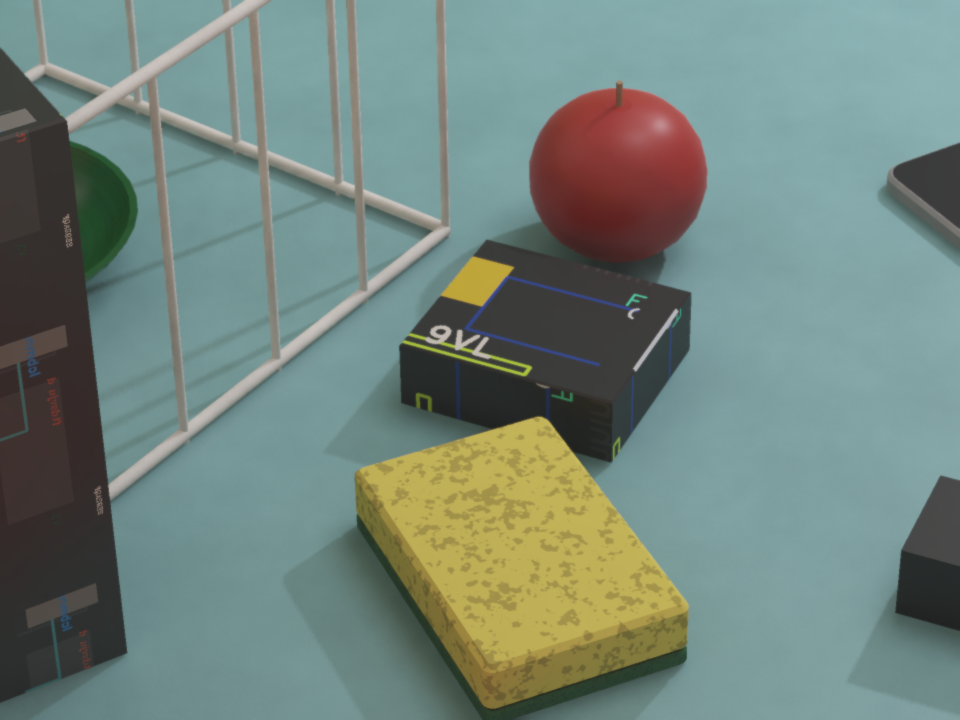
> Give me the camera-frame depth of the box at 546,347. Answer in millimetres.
1072 mm.
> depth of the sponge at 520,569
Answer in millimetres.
980 mm.
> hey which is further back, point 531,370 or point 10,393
Point 531,370.
